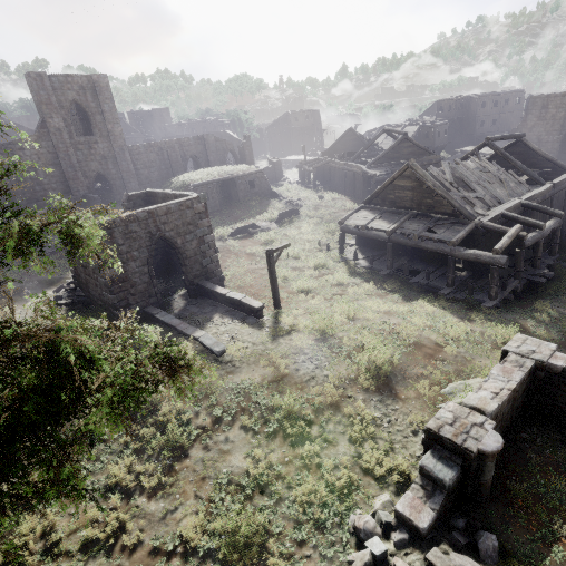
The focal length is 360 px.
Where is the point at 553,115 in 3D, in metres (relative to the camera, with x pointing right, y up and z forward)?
(32.45, 20.13, 40.87)

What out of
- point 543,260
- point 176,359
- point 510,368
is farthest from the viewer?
point 543,260

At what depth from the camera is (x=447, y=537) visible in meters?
7.90

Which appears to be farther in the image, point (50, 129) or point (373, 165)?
point (373, 165)

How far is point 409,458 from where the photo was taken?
1031 cm

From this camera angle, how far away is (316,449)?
10641mm

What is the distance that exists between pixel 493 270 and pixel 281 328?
36.4 feet

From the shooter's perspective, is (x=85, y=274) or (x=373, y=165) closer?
(x=85, y=274)

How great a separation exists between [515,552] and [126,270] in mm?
17073

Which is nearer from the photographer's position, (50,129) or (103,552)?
(103,552)

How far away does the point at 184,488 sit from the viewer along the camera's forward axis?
984 cm

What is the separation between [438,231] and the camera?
801 inches

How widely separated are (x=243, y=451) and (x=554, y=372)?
9971 millimetres

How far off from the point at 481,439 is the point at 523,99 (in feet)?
221

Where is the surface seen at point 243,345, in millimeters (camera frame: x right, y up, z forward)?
(-1577, -2570, 14664)

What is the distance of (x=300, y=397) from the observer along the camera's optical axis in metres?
12.5

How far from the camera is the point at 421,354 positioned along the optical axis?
14.3m

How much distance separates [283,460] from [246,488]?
1.33 m

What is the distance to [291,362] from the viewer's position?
45.7 feet

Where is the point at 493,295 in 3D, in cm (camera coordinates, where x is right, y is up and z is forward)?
(1086, -66, 1771)

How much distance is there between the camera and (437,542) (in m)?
7.84

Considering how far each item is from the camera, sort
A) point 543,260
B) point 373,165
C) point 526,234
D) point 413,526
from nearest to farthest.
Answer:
1. point 413,526
2. point 526,234
3. point 543,260
4. point 373,165

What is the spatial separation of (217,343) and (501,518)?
34.7 ft
